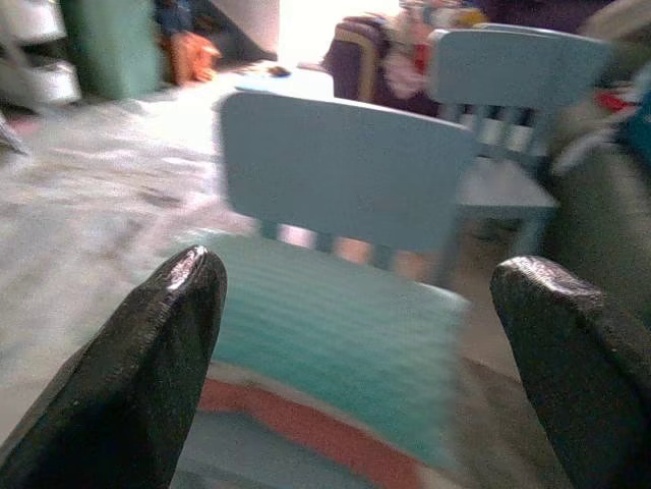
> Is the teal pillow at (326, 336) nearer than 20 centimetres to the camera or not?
No
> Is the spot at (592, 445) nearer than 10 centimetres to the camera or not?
Yes
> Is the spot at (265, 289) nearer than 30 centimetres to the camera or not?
No
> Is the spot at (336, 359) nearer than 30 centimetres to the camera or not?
No
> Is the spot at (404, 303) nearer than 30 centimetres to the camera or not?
No
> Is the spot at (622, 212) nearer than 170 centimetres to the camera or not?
Yes
